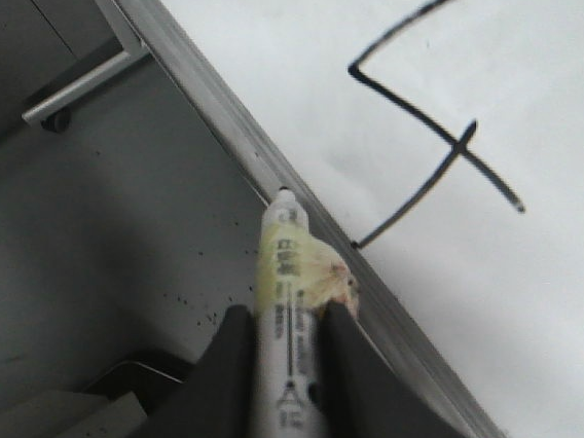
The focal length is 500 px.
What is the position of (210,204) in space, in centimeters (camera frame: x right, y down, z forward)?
(-18.6, -3.4, 114.4)

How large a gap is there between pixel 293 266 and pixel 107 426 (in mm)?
717

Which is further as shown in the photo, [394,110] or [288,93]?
[288,93]

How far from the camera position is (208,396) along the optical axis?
78 millimetres

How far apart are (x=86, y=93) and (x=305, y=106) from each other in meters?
1.176

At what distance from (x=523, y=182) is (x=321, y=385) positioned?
4.43 inches

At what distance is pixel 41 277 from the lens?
3.739ft

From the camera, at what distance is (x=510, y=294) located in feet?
0.588

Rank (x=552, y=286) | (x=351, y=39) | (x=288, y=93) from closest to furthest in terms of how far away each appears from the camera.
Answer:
(x=552, y=286)
(x=351, y=39)
(x=288, y=93)

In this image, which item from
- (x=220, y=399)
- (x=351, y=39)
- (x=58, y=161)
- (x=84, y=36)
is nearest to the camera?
(x=220, y=399)

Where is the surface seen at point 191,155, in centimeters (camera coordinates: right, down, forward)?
(-23.5, -14.8, 117.5)

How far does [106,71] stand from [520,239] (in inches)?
46.98

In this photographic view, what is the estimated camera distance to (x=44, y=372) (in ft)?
3.552

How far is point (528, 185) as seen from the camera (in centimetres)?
16.8

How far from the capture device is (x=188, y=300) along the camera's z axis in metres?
1.100

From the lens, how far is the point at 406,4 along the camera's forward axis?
0.585 feet

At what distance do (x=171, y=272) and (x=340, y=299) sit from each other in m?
1.040

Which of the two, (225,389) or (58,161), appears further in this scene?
(58,161)

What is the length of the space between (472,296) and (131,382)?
865 millimetres

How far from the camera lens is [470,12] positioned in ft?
0.546

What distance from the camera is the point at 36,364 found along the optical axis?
1.088m

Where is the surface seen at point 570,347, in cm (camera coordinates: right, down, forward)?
(9.3, 4.3, 17.1)
